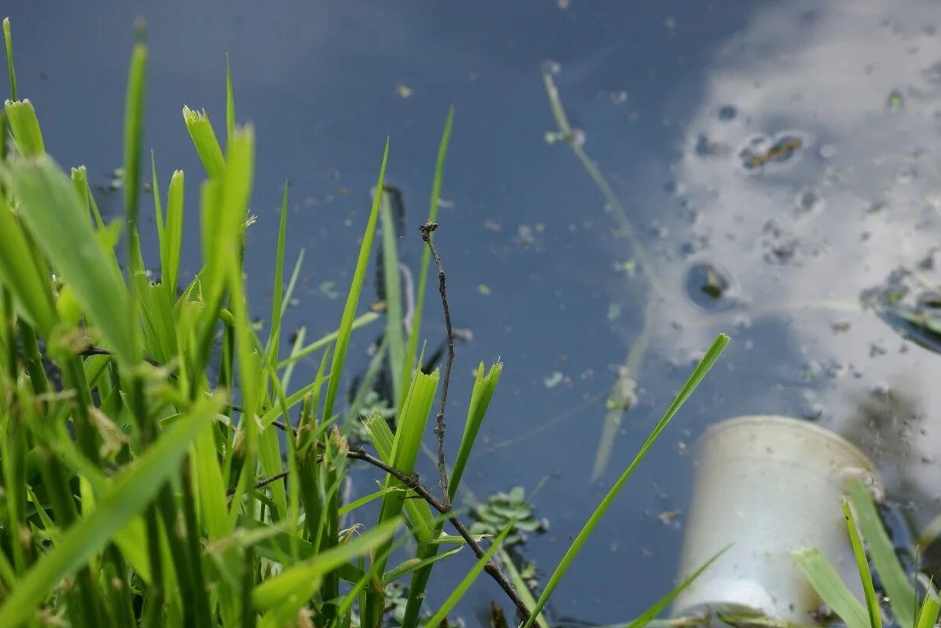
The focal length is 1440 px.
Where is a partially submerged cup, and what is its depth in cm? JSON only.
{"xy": [761, 537], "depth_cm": 61.7}
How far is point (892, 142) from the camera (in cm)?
79.7
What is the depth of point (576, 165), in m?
0.78
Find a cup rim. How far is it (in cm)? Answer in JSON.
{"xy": [794, 426], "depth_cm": 66.1}
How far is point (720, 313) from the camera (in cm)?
72.7
